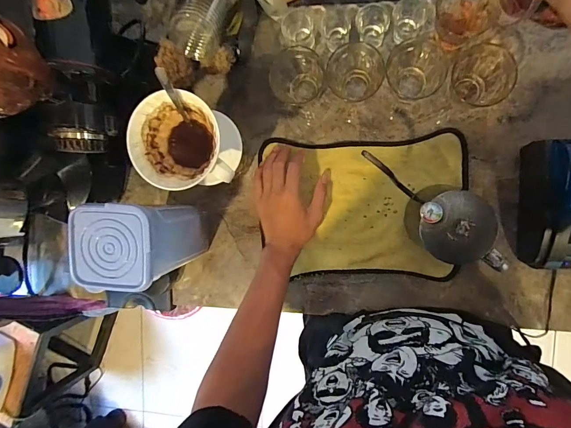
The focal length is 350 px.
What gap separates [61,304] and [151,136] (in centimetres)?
40.8

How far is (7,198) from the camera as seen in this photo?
501 millimetres

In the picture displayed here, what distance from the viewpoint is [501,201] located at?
50.6cm

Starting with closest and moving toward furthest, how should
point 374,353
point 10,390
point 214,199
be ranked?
point 374,353 → point 214,199 → point 10,390

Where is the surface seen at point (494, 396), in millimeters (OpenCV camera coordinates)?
(156, 136, 247)

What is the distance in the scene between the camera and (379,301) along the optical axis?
557mm

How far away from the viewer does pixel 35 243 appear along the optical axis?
670 millimetres

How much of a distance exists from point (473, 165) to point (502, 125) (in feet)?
0.23

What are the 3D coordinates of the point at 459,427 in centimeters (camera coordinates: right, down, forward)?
(11.9, 14.5, 22.7)

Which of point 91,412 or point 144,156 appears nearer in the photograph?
point 144,156

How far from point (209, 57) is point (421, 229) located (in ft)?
1.11

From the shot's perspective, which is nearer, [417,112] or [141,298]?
[417,112]

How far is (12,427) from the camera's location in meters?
1.39

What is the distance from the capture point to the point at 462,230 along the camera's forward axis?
1.280ft

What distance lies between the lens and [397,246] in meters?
0.54

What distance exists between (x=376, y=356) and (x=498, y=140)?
0.37 meters

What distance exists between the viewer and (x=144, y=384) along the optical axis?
1.66 m

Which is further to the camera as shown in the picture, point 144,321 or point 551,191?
point 144,321

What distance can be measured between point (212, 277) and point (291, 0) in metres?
0.47

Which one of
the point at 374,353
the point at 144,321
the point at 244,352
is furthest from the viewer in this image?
the point at 144,321

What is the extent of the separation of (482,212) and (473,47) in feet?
0.86

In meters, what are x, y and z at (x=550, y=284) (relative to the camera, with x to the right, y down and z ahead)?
(0.401, 0.107, 0.496)

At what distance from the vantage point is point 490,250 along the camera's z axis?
0.39m
